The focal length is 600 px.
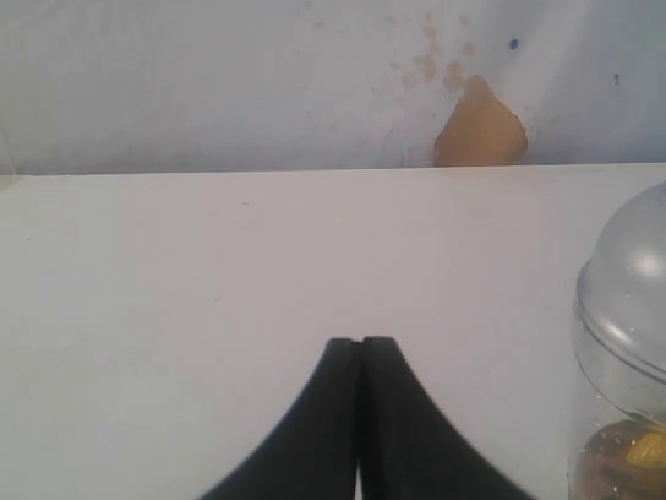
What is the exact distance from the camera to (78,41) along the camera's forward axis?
2.023ft

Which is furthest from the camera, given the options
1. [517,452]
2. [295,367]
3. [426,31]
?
[426,31]

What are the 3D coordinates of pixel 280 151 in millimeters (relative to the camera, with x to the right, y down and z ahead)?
(-57, -108, 655)

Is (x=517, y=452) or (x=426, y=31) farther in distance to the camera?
(x=426, y=31)

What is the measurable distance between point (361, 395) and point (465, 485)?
0.094 feet

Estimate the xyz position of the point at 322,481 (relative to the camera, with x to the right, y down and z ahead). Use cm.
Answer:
(-0.1, 2.6, 7.1)

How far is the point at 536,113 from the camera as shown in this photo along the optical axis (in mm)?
598

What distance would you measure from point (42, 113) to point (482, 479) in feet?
2.306

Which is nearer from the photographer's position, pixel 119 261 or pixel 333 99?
pixel 119 261

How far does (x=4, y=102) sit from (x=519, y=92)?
0.548m

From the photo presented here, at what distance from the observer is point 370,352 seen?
10.9 centimetres

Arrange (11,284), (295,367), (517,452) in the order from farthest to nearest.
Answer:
(11,284), (295,367), (517,452)

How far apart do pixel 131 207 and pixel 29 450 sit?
0.294 metres

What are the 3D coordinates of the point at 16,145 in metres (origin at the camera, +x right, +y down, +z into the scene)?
(-0.356, -0.119, 0.690)

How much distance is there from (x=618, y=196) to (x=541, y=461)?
321 mm

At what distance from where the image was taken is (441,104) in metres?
0.605

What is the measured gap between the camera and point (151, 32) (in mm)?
602

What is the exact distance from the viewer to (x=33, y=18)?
0.610 m

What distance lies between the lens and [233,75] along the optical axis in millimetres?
615

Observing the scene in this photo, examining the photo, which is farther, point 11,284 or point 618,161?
point 618,161

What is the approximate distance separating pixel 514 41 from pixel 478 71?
0.044m

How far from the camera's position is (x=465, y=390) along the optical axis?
339 mm

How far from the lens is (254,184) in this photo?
608mm
